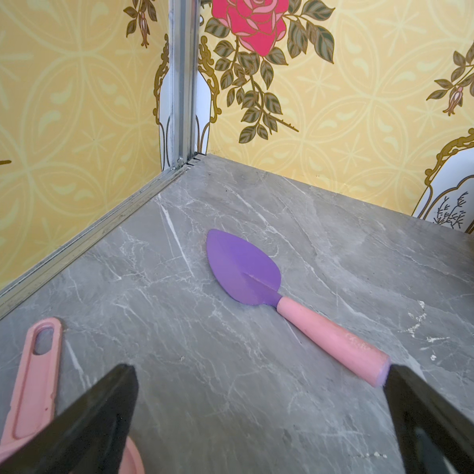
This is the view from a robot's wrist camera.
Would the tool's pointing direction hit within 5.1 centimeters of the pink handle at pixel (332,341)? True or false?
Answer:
false
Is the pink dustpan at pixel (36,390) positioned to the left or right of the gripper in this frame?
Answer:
Hmm, left.
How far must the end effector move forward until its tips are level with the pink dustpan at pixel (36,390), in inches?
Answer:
Approx. 2.0 inches.
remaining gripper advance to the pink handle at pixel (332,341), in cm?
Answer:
Approximately 9.5 centimeters.
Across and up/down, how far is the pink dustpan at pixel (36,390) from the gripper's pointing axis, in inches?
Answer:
Move the gripper 5.8 inches left and 3.2 inches down.
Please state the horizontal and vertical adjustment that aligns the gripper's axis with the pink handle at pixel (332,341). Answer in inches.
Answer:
To line the gripper up with the pink handle at pixel (332,341) in its own frame, it should move 2.5 inches right and 3.5 inches down.
